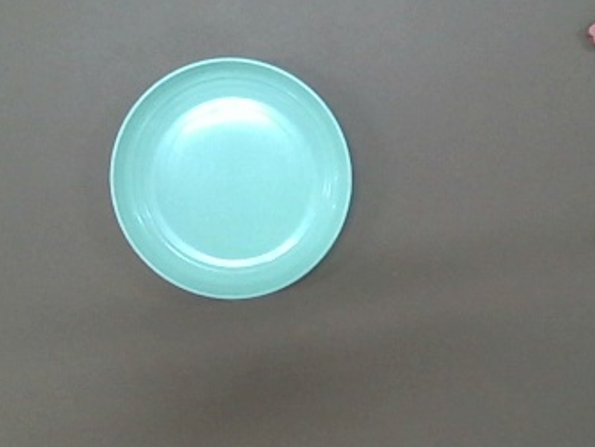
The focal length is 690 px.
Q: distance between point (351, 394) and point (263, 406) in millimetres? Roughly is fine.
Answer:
Approximately 79 millimeters.
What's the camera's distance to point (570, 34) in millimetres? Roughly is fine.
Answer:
Approximately 579 millimeters.
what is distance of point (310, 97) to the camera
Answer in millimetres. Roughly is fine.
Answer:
Approximately 559 millimeters.
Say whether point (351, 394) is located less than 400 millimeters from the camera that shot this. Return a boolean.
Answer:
False
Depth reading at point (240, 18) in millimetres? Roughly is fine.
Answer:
Approximately 572 millimeters.
